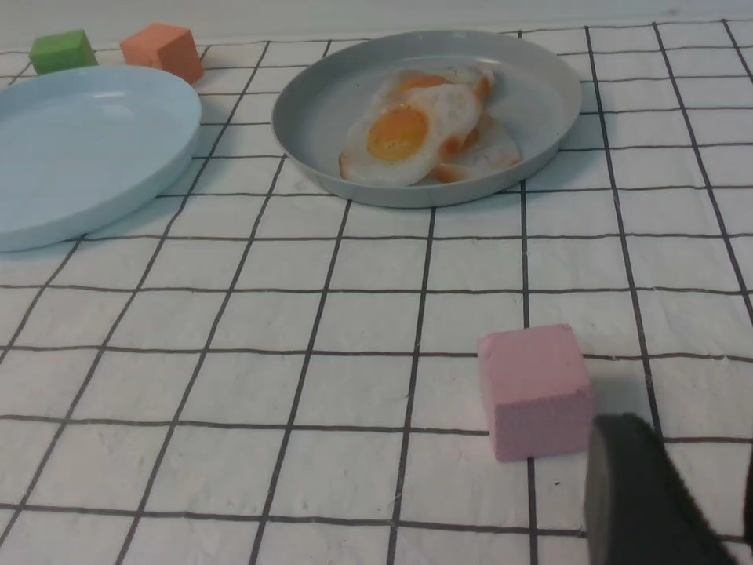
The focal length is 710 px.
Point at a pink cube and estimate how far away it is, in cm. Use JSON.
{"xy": [534, 388], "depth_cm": 24.5}
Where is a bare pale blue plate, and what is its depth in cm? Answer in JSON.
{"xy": [50, 156], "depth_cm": 46.2}
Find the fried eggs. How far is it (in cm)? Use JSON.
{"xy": [403, 133], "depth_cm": 40.9}
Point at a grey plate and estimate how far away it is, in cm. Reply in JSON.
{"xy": [317, 118], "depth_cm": 46.7}
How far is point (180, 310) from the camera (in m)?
0.346
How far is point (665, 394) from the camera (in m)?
0.285
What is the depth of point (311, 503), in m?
0.264
